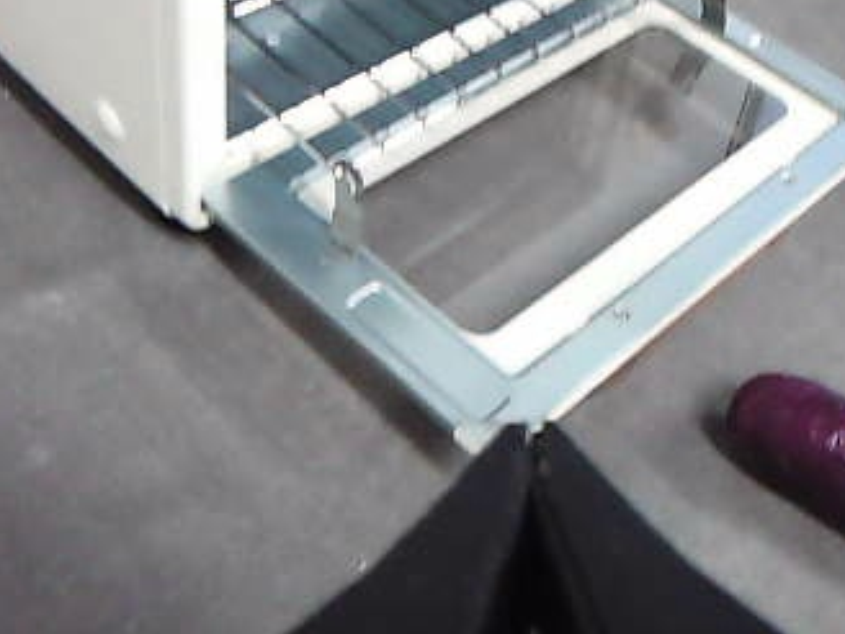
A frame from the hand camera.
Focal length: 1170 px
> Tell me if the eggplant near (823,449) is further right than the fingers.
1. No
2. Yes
2
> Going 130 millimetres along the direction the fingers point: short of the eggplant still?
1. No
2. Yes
2
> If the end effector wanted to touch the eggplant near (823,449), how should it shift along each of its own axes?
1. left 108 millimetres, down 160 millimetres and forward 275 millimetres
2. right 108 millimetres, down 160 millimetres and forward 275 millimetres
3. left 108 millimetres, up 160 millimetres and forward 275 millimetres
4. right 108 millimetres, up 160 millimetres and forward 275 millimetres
2
